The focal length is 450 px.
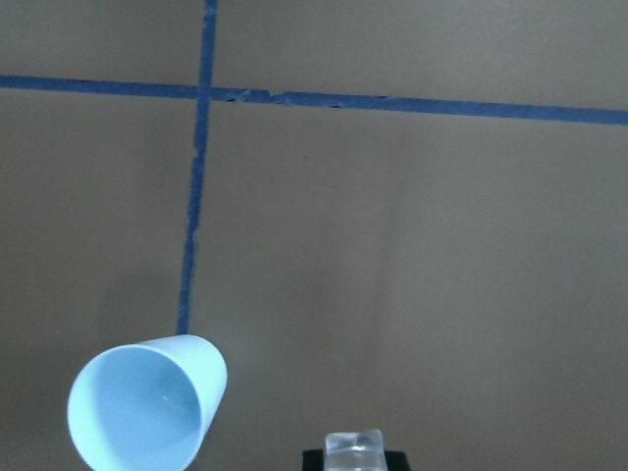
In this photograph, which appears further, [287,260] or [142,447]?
[287,260]

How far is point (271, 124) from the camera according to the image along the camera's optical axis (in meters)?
0.325

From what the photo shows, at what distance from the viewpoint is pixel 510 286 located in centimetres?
30.8

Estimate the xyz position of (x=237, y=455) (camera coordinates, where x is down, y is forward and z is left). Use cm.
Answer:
(15.7, 32.2, 5.5)

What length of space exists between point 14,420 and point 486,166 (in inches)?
15.38

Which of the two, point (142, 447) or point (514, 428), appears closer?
point (142, 447)

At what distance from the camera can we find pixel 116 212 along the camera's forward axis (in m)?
0.334

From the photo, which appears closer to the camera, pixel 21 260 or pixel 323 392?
pixel 323 392

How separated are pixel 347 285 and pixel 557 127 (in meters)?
0.179

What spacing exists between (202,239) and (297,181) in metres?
0.081

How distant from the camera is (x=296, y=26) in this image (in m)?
0.326

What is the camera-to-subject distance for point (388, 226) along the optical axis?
31.7 centimetres

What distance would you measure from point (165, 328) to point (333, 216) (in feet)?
0.479

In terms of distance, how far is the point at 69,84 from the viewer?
1.112 feet

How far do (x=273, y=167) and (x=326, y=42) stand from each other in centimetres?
9.6

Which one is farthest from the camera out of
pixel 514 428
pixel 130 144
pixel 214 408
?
pixel 130 144

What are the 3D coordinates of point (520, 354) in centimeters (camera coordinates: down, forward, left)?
(8.2, 30.7, -13.9)

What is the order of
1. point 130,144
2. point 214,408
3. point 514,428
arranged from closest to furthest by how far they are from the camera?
1. point 214,408
2. point 514,428
3. point 130,144

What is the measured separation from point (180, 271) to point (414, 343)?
0.174 meters

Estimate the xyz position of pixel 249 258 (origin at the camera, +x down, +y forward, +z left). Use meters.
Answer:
(0.018, 0.325, 0.047)

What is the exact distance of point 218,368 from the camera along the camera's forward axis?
0.301m

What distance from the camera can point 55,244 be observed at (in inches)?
13.30

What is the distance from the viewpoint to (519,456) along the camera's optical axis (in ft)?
1.000
